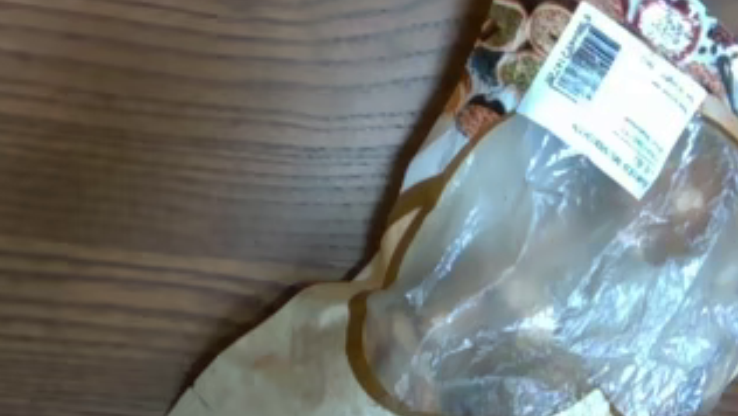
1. Check whether the width of the white label @ 613,99 is under 2 cm. (yes/no)
no
2. Guess how far the white label @ 613,99 is from the lens. (in cm) Digits only.
21.6
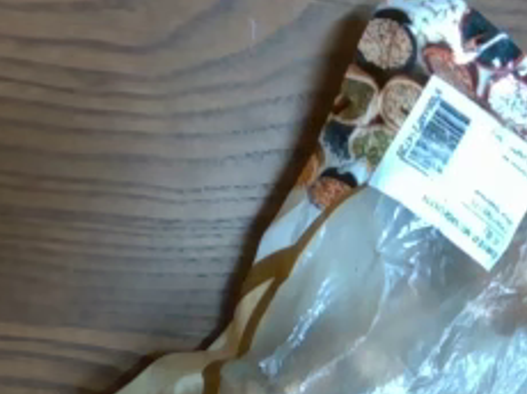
3. Check whether the width of the white sticker is under 9.1 cm. (yes/no)
yes
4. Guess how far the white sticker is from the lens. (in cm) Digits only.
21.6
